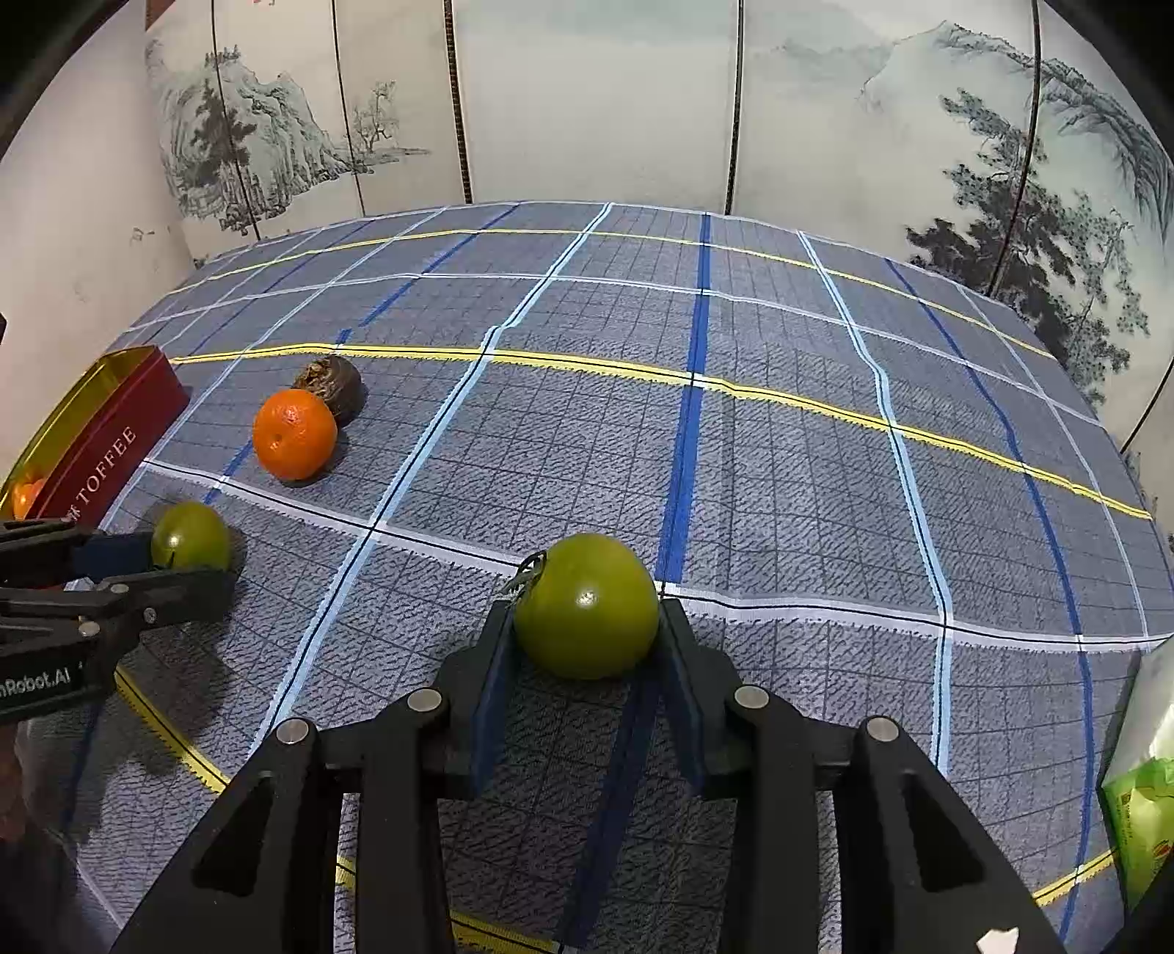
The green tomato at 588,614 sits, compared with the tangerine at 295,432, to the right in the photo.
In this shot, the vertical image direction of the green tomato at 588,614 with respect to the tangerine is down.
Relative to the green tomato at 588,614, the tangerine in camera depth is farther.
